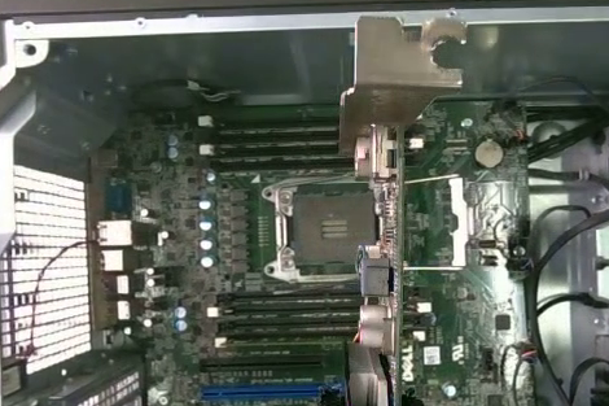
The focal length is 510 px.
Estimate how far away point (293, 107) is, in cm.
36.9
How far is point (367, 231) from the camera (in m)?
0.370
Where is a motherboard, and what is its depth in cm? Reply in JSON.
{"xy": [248, 214], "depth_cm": 37.2}
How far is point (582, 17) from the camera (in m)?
0.223
